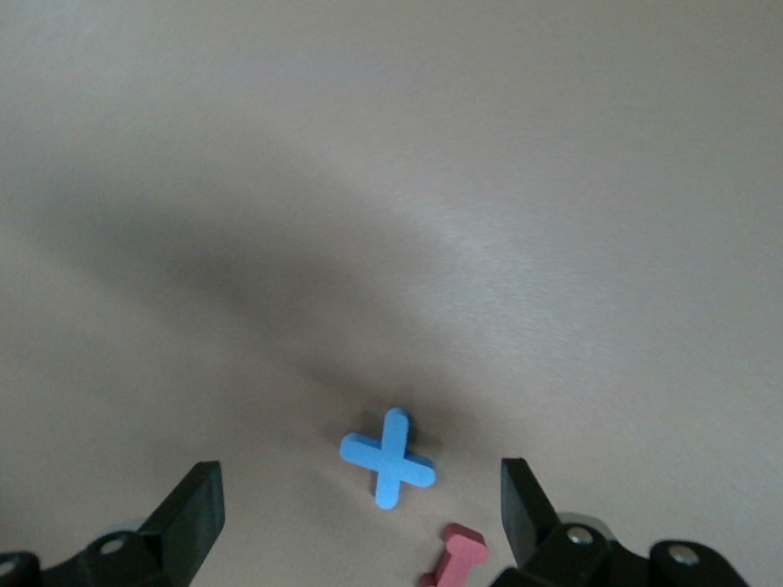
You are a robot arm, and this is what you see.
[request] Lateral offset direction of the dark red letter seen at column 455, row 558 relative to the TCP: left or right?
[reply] Right, I think.
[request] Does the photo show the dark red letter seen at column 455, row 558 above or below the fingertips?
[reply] The dark red letter seen at column 455, row 558 appears below the fingertips in the photo.
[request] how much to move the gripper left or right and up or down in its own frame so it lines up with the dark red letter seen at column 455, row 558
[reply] Move the gripper 3.5 cm right and 4.3 cm down.
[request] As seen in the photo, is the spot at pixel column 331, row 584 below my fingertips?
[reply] Yes.
